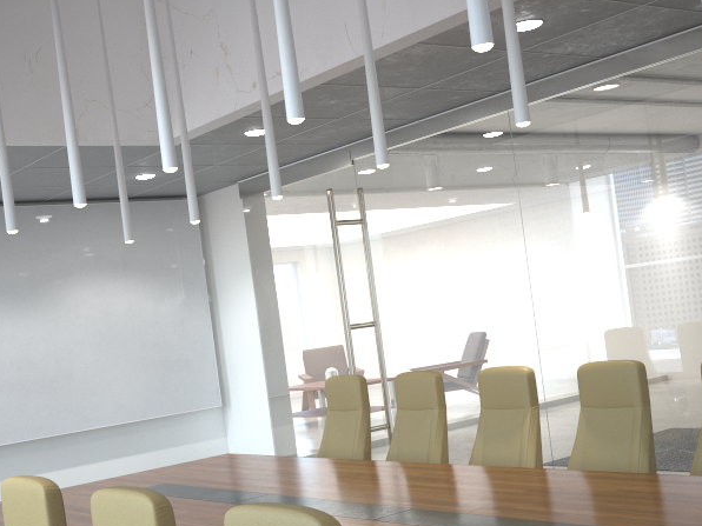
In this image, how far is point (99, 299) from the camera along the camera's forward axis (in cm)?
1139

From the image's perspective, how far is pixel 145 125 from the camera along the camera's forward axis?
861cm

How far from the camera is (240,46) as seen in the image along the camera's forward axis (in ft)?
25.6

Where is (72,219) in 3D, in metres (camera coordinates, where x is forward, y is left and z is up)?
(11.31, 3.04, 0.48)

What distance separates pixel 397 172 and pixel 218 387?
389cm

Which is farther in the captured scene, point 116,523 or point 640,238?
point 640,238

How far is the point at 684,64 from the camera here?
748 centimetres

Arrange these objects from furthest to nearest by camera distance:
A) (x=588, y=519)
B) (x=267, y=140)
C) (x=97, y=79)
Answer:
(x=97, y=79), (x=267, y=140), (x=588, y=519)

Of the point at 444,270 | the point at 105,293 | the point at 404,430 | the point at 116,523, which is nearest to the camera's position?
the point at 116,523

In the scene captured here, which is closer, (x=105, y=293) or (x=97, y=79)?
(x=97, y=79)

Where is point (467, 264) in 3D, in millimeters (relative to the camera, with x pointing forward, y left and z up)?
(9187, -1007, -15)

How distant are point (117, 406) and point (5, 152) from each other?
544 centimetres

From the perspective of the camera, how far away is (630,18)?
6.87 metres

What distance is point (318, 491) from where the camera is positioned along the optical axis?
5.76m

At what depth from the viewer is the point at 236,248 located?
12.0 m

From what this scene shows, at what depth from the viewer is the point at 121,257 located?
38.1 ft

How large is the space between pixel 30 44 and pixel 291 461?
3.81m

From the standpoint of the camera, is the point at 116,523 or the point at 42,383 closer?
the point at 116,523

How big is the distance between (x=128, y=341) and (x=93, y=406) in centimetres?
84

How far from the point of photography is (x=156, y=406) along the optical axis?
38.3 feet

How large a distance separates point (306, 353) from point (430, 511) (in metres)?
6.29

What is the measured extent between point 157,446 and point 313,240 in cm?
315

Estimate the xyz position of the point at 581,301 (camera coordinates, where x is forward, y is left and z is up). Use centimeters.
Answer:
(827, -180, -31)
